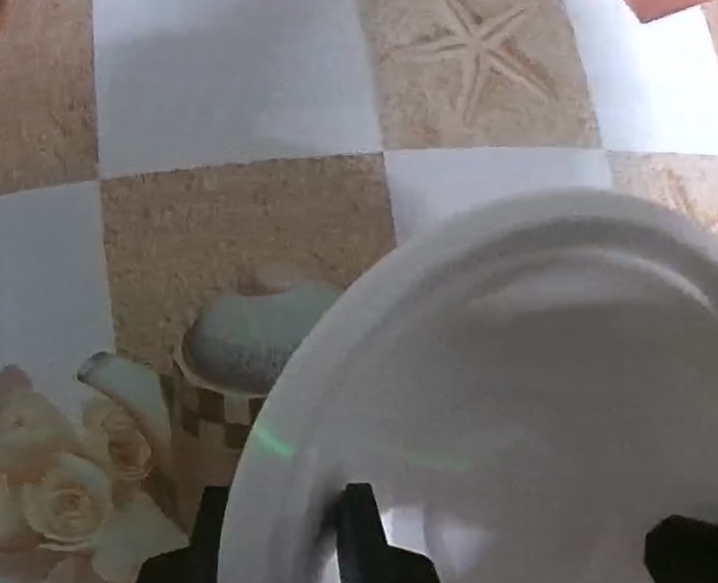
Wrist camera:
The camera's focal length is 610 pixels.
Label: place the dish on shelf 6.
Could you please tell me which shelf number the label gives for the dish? Shelf 6.
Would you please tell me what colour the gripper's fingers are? The gripper's fingers are black.
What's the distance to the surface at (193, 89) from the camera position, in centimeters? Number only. 13.9
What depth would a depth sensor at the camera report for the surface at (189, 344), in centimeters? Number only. 13.4
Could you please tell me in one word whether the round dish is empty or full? Empty.
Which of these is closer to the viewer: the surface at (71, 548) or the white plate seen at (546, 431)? surface at (71, 548)
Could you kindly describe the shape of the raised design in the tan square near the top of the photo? It is shaped like a starfish with pointed arms.
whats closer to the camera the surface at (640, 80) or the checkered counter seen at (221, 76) checkered counter seen at (221, 76)
